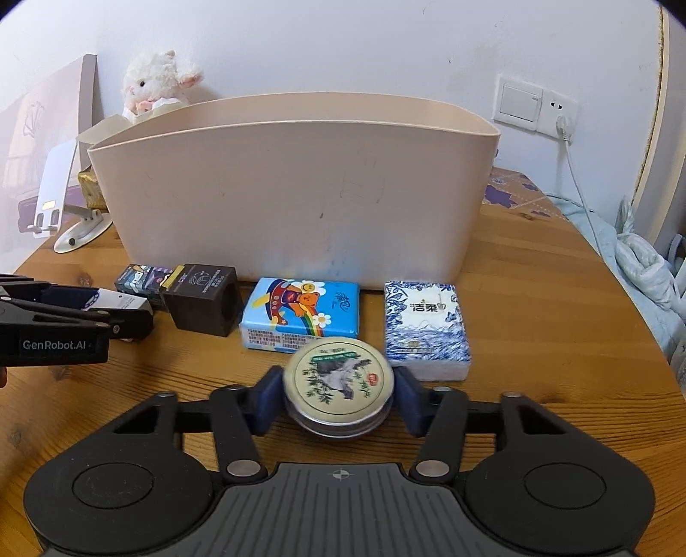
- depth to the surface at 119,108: 45.0 centimetres.
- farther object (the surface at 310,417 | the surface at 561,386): The surface at 561,386.
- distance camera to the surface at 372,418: 12.0 centimetres.
